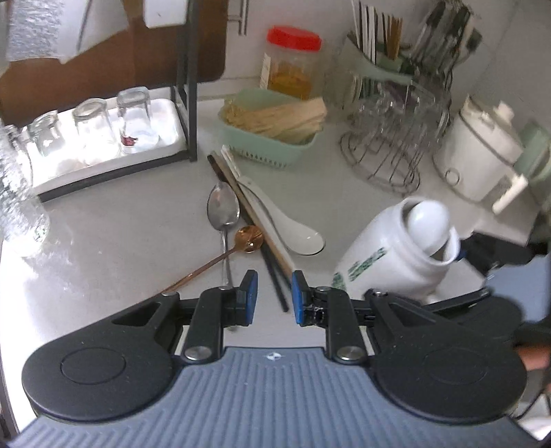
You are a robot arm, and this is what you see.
The z-distance from the camera to the point at column 140, row 280 is 9 in.
From the viewpoint of this photo, the point at column 283, row 334 is 9 in away.
Looking through the camera, the point at column 256, row 45 is about 15 in away.
The distance from the point at column 422, row 45 to the point at column 279, row 138 is 19 in.
The distance of the point at column 256, row 45 from the point at column 420, row 255 is about 17 in.
The depth at the point at column 133, row 153 is 12 in.
Between the point at column 420, row 255 and the point at column 279, row 138, the one lying at greater depth is the point at column 279, row 138.
The point at column 422, row 45 lies at roughly 17 in from the camera.
